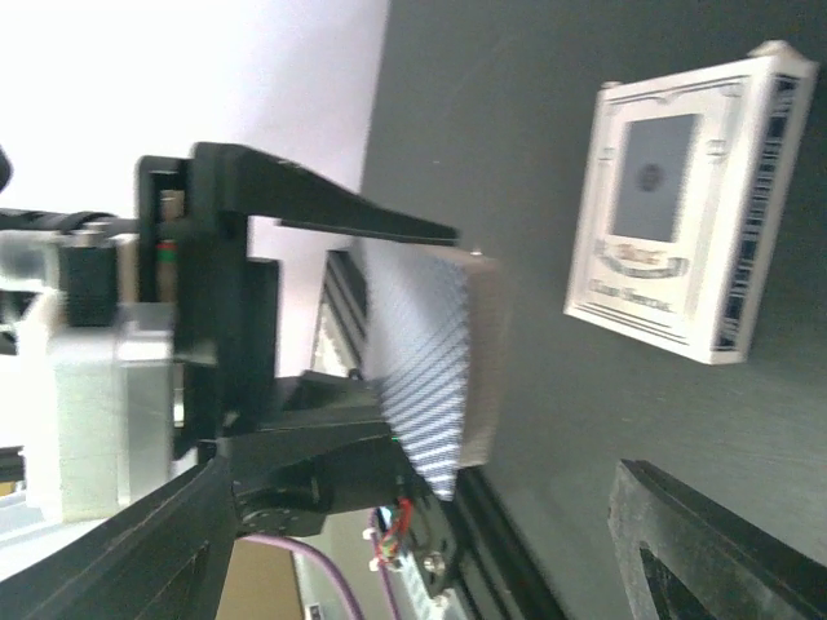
### To grasp the white box at <693, 149>, what opening width is needed (m)?
0.068 metres

### In this picture, how far from the camera is the white box at <693, 149> (m)?
0.156 metres

